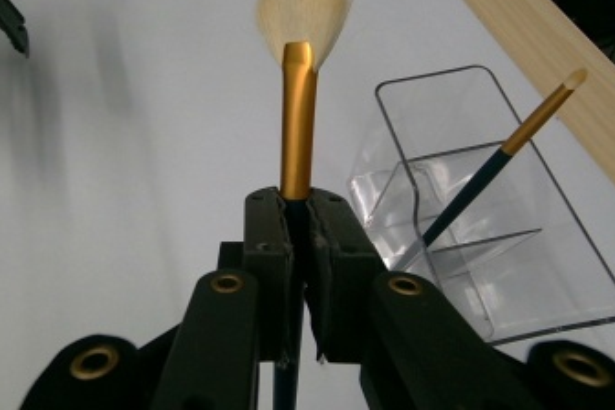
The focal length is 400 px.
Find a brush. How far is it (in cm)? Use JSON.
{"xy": [553, 103], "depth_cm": 17.0}
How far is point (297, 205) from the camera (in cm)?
10.0
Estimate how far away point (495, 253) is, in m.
0.216
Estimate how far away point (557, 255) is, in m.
0.181
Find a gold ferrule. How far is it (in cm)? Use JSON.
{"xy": [299, 75], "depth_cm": 9.0}
